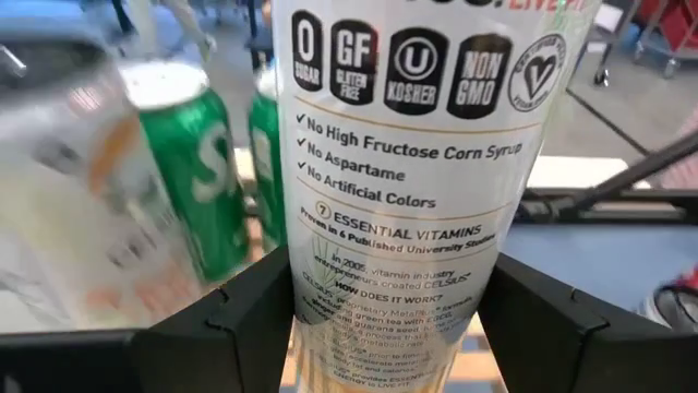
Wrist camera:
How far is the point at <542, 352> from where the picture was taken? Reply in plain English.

The camera is separated from the point at <542, 352> by 7.2cm.

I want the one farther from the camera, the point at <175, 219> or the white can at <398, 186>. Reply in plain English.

Out of the point at <175, 219> and the white can at <398, 186>, the one further from the camera is the point at <175, 219>.

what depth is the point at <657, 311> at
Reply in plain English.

The point at <657, 311> appears at a camera distance of 24.8cm.

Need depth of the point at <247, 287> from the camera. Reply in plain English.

The point at <247, 287> has a depth from the camera of 7.5cm.

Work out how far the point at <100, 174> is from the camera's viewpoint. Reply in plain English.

Relative to the camera, the point at <100, 174> sits at a depth of 10.4cm.

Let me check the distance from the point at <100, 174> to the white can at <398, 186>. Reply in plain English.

The distance from the point at <100, 174> to the white can at <398, 186> is 9.3cm.

